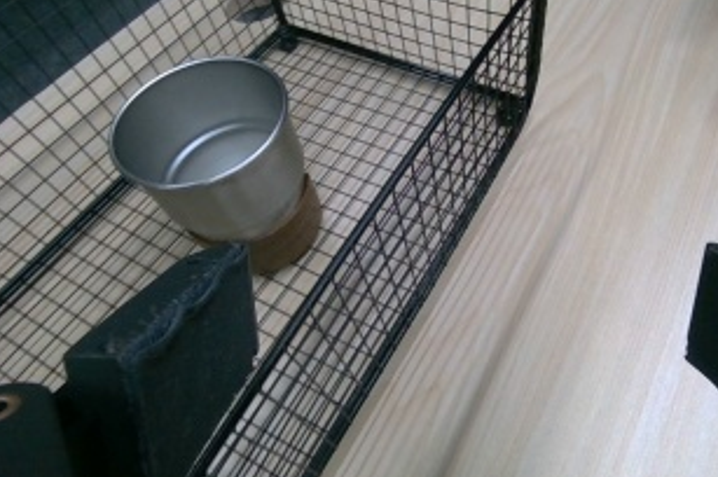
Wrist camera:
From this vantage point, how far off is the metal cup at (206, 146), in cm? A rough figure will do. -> 27 cm
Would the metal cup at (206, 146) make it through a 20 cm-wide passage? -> yes
